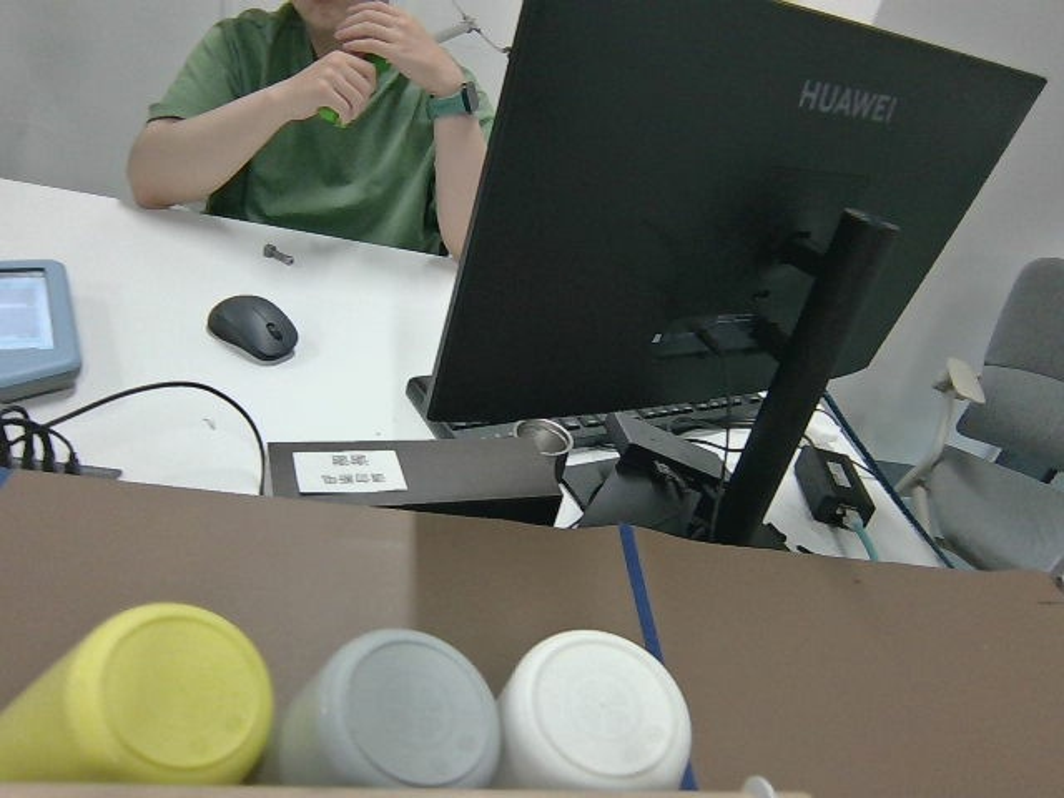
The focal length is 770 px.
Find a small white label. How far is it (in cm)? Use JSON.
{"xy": [323, 472], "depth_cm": 58.4}
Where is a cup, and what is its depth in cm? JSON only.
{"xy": [592, 714], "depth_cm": 22.9}
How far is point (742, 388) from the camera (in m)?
0.699
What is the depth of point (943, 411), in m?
1.635
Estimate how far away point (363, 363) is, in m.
0.853
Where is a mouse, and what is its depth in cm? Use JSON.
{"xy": [250, 323], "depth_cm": 81.7}
